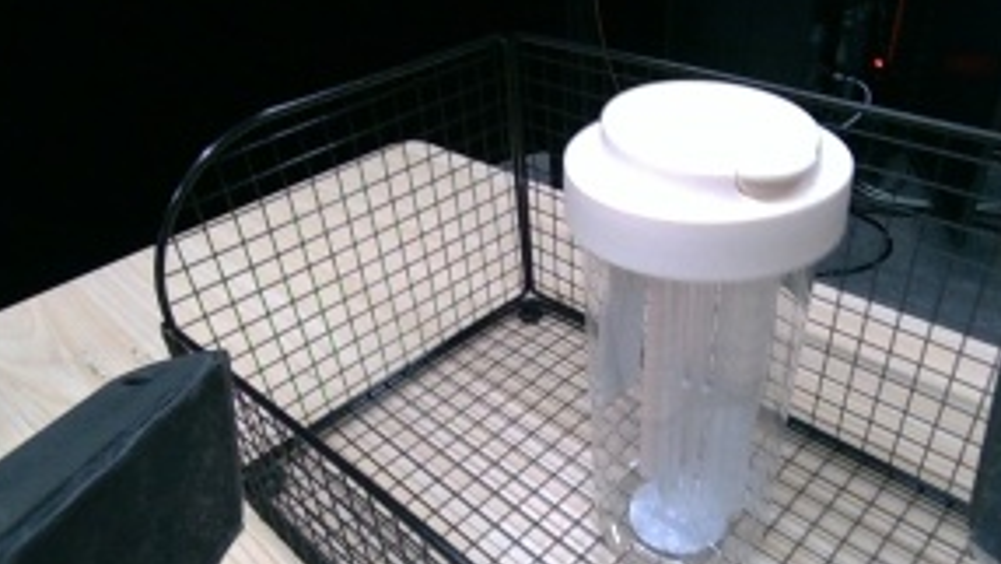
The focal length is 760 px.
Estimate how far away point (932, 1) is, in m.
1.617
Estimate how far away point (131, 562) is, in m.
0.069
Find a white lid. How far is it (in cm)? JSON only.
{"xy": [705, 169], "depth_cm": 19.8}
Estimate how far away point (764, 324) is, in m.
0.224
